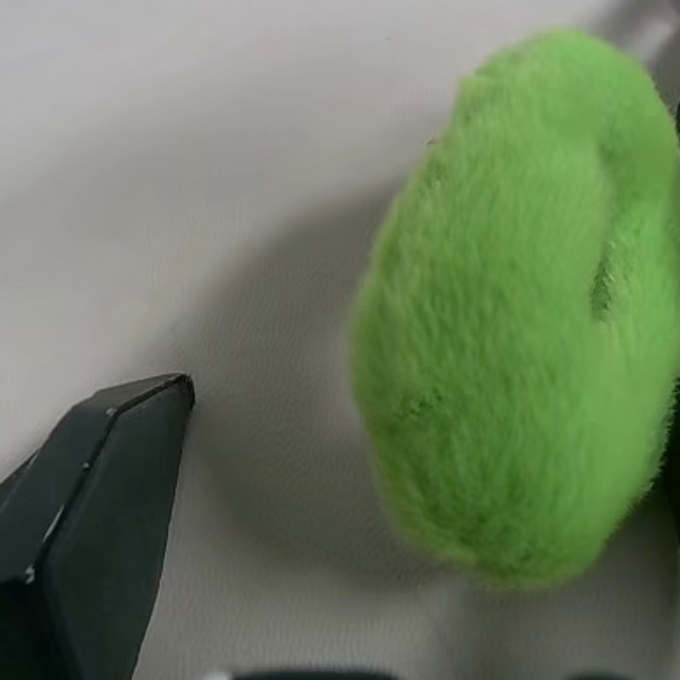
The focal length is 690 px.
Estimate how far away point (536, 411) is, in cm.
6.8
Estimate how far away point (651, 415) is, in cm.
7.8
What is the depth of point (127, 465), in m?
0.074
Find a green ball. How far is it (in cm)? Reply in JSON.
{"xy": [523, 304], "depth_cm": 6.7}
